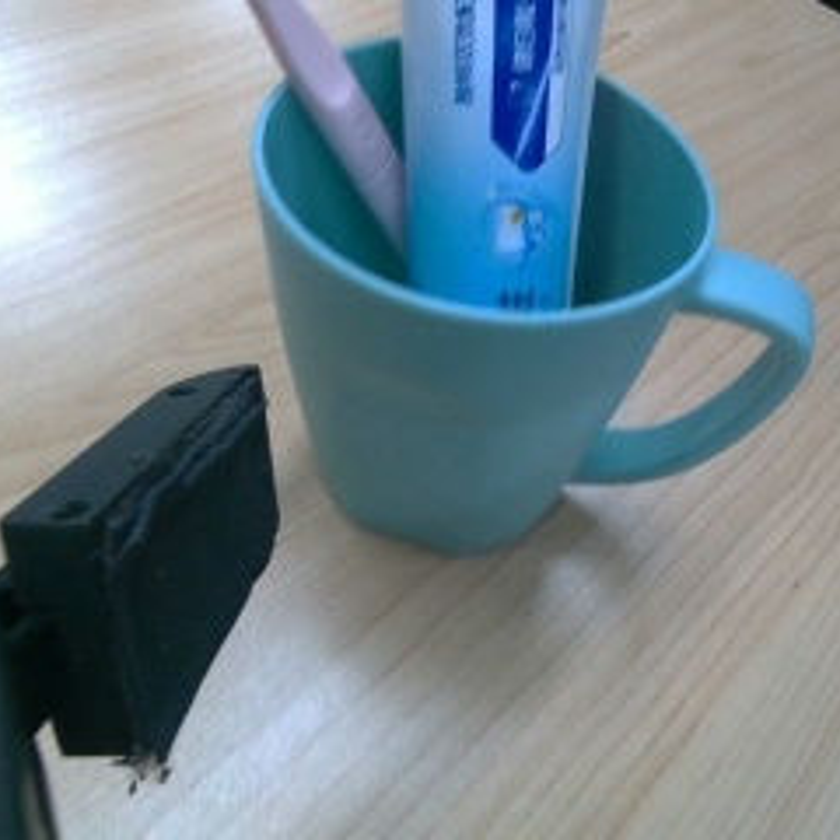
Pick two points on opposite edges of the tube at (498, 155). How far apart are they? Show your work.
True size ≈ 3.6 cm
Opposite edges: (404, 155), (586, 155)
Apparent size = 586 - 404 = 182 px
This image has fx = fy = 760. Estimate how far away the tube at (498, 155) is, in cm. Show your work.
Distance = focal length × true size / apparent size = 760 × 3.6 / 182 = 15.0 cm
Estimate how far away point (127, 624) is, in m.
0.068
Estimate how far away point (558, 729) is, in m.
0.183
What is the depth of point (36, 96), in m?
0.281
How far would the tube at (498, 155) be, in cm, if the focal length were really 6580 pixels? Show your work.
Distance = focal length × true size / apparent size = 6580 × 3.6 / 182 = 130.2 cm
